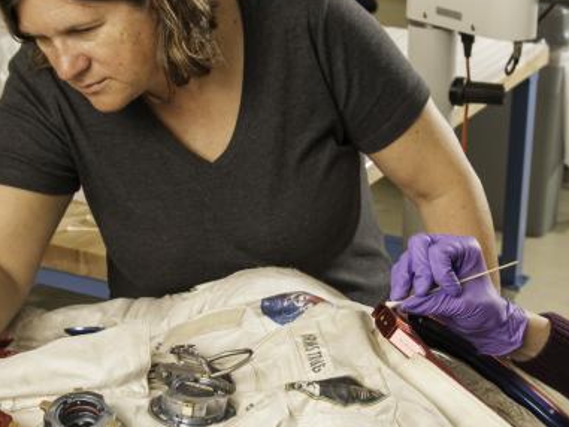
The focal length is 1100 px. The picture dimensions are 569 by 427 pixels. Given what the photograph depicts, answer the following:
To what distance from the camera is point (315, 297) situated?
1.11 metres

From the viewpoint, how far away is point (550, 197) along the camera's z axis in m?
3.58

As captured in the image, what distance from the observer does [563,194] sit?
13.0 feet

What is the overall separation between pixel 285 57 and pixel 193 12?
0.17 meters

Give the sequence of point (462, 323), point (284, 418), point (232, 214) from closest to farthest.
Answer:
point (284, 418)
point (462, 323)
point (232, 214)

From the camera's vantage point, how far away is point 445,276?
4.13 ft

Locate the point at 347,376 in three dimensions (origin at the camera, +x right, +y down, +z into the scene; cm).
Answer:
(6, 15, 98)

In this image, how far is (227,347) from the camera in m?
1.09

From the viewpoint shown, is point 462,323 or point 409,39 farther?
point 409,39

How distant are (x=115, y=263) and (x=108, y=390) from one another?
575 mm

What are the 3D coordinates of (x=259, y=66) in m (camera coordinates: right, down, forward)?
(-0.03, -0.20, 1.50)

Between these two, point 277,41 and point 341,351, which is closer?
point 341,351

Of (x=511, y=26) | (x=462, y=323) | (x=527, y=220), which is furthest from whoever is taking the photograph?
(x=527, y=220)

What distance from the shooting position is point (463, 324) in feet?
4.12

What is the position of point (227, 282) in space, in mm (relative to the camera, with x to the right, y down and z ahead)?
(-62, 76, 1208)

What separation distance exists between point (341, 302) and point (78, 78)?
460 millimetres

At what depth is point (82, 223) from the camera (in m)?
1.81

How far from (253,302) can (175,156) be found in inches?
15.5

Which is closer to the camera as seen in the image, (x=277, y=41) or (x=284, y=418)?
(x=284, y=418)

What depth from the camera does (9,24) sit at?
1.37 meters

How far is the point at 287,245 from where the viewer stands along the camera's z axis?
150 centimetres

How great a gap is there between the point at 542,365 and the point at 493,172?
2206 mm

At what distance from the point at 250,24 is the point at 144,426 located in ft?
2.30
